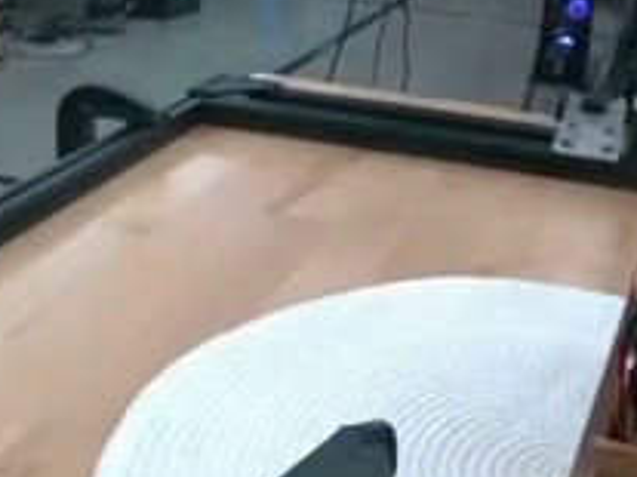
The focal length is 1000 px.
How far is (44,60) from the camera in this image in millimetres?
3713

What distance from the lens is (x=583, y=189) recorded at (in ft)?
2.38

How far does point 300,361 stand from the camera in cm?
48.2

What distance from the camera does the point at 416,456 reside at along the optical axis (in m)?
0.41

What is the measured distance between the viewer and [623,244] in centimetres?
63.1

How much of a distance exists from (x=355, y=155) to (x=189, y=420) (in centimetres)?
37.6

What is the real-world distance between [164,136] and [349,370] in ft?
1.14

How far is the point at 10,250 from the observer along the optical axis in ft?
1.95

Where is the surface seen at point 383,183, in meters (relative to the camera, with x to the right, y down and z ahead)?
(0.049, -0.039, 0.722)

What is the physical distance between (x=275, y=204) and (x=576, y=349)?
251mm

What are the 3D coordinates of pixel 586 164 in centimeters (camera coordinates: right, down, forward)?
(20.2, -5.5, 73.3)

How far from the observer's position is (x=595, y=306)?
1.779ft

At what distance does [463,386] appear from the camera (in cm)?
46.3

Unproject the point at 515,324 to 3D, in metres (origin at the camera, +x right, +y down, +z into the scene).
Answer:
(0.106, 0.046, 0.520)

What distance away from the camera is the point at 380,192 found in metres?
0.70

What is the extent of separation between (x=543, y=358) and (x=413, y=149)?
0.31 m
